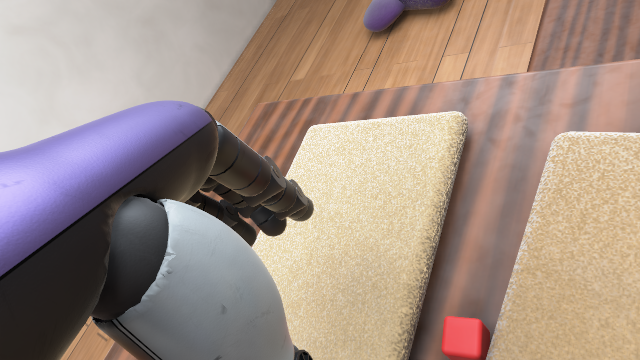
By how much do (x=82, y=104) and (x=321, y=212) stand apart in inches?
95.84

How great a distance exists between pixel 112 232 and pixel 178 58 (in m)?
3.048

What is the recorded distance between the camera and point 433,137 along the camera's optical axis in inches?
19.08

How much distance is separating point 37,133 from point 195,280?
265.0 cm

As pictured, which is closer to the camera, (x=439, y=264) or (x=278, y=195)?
(x=278, y=195)

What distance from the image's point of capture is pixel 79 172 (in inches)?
4.38

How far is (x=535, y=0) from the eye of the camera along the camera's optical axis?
1.777 m

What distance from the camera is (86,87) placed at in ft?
7.946

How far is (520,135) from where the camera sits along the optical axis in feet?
1.518

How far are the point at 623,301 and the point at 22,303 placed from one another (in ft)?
1.195

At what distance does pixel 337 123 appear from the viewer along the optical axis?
0.607m

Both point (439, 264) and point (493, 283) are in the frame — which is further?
point (439, 264)

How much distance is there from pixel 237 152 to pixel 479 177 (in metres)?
0.325

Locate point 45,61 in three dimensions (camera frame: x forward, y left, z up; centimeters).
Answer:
(225.6, 156.0, 67.3)

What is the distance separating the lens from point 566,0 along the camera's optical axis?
1470 millimetres

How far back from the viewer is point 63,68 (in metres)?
2.325

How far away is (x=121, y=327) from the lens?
0.118 metres

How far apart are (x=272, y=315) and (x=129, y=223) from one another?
0.058 metres

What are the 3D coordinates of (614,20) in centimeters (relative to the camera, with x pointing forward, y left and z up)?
(130.5, -96.8, 52.4)

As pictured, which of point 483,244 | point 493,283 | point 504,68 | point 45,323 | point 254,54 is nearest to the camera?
point 45,323

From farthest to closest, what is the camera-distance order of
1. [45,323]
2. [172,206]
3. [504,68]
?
[504,68], [172,206], [45,323]

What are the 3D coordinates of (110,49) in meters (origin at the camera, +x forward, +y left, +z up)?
(2.515, 1.327, 0.827)

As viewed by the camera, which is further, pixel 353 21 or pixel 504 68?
pixel 353 21
